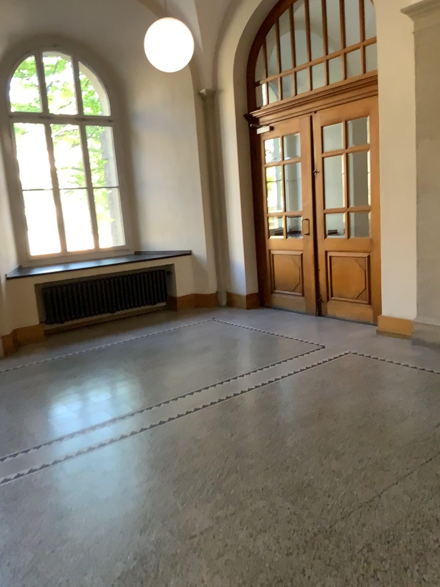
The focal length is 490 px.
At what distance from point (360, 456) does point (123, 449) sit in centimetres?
154

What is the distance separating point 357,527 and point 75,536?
139 centimetres

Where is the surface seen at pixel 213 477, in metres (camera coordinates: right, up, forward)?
(-0.03, -1.12, 2.88)

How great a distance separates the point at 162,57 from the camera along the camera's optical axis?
475 centimetres

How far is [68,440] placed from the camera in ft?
11.4

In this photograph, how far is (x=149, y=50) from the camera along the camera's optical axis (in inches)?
187

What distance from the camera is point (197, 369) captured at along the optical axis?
15.8 ft

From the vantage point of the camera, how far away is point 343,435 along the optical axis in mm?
3248

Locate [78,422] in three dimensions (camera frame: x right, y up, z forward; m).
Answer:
(-1.09, -1.04, 3.77)

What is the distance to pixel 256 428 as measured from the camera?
3.46 meters

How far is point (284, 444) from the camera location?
3191mm

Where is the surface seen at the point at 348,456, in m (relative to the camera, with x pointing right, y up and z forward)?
(0.79, -1.04, 2.98)

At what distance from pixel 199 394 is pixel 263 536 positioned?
1916mm

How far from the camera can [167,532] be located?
7.93 ft

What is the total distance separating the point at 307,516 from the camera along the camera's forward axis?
245cm

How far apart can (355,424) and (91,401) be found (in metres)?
2.17
